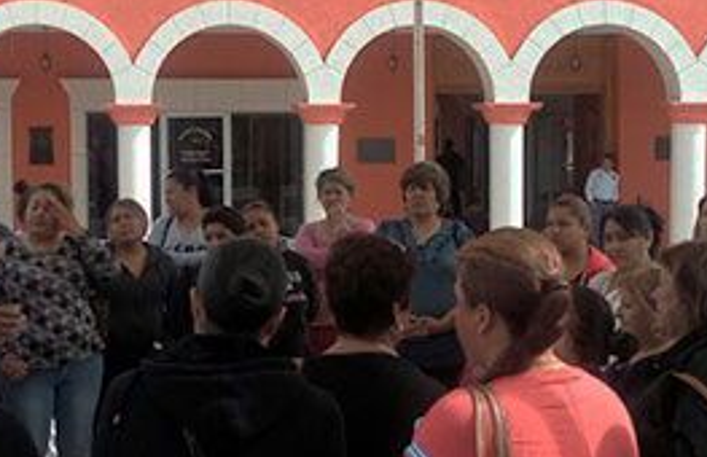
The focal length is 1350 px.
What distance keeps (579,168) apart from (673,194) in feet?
9.65

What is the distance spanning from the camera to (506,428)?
241cm

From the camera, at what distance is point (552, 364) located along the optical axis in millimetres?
2572

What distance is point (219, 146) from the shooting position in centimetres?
1809

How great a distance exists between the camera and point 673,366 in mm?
3149

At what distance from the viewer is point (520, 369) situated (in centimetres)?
253

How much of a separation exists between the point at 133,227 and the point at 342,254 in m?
3.18

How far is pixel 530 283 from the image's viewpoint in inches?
98.8

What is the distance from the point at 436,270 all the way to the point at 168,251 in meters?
1.73

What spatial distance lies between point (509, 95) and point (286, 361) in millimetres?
13987

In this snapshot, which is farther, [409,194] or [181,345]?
[409,194]

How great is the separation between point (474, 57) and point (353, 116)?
7.84 ft

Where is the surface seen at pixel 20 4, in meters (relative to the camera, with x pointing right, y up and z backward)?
(-3.88, 2.62, -15.46)

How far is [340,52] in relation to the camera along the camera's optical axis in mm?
16049

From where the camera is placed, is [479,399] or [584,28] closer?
[479,399]

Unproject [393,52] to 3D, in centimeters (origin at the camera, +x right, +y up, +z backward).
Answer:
(53, 236, -1826)

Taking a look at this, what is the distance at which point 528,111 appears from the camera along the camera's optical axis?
16.6 metres

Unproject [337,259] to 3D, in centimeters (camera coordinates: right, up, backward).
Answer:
(-4, -7, -300)

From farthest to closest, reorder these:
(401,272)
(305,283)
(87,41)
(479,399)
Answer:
(87,41) → (305,283) → (401,272) → (479,399)

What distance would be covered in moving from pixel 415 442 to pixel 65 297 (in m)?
3.54

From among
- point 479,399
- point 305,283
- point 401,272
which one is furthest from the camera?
point 305,283

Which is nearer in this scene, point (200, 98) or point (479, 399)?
point (479, 399)

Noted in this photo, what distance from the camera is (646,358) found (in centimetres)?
327
